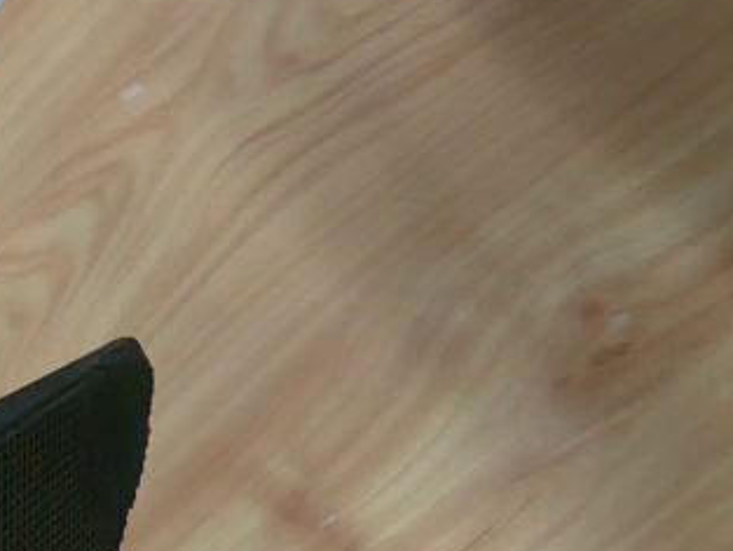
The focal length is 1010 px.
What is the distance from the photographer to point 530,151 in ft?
0.739

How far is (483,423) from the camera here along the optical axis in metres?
0.240

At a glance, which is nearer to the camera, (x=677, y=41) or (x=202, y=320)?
(x=677, y=41)

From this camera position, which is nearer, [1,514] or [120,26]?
[1,514]

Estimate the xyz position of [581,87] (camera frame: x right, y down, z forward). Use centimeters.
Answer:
(4.8, -4.1, 21.9)

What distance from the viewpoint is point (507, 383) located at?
0.236m

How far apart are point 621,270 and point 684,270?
0.045 feet

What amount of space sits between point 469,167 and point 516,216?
1.6 cm

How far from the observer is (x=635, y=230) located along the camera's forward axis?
0.219 m

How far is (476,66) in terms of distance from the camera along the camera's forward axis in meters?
0.227

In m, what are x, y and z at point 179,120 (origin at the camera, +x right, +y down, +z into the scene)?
(-0.046, -0.039, 0.258)

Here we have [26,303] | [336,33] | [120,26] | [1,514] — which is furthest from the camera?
[26,303]

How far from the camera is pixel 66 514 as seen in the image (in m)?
0.123

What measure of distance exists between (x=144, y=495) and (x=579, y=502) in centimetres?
11.8

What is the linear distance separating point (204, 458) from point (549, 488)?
91mm

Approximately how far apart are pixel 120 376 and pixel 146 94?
0.136 metres

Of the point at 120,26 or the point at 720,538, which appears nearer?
the point at 720,538

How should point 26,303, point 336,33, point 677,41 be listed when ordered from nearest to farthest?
1. point 677,41
2. point 336,33
3. point 26,303

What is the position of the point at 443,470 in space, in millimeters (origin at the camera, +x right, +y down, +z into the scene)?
(19, 47, 245)

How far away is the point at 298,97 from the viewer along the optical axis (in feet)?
0.803

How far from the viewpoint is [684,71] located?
0.689ft

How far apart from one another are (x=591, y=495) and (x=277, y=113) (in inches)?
4.62

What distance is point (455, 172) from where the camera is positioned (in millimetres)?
233
